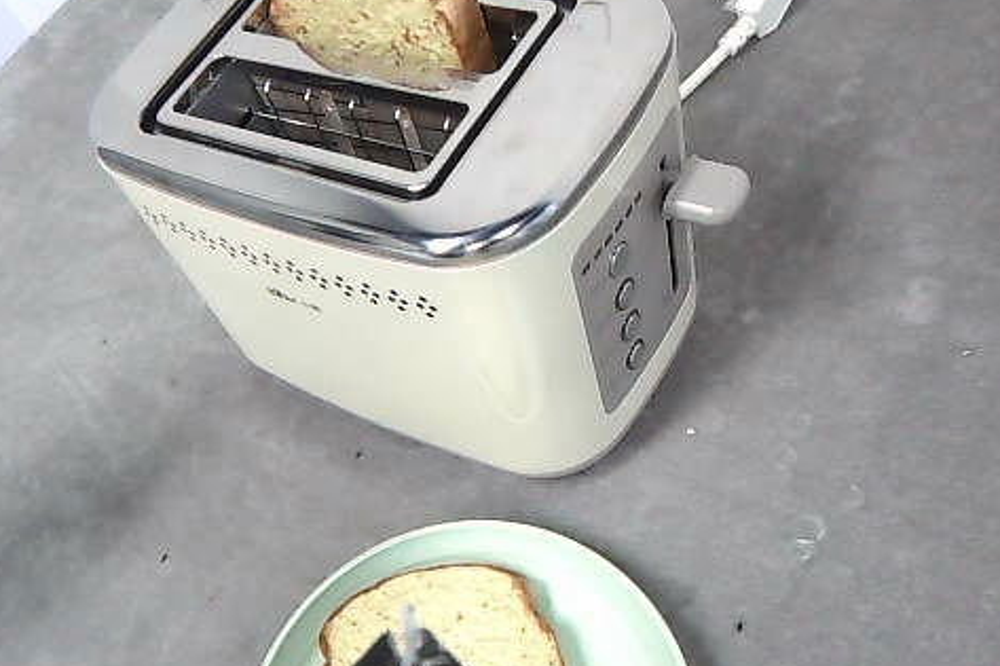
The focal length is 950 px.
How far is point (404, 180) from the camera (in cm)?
35.0
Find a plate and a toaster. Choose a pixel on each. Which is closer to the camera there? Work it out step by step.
Plate: at (624, 660), depth ≈ 41.8 cm
Toaster: at (455, 263), depth ≈ 33.5 cm
Comparison: 33.5 < 41.8
Closer to the camera: toaster
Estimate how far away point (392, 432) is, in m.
0.53
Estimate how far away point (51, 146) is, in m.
0.76
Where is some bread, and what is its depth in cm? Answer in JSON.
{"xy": [406, 26], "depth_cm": 39.2}
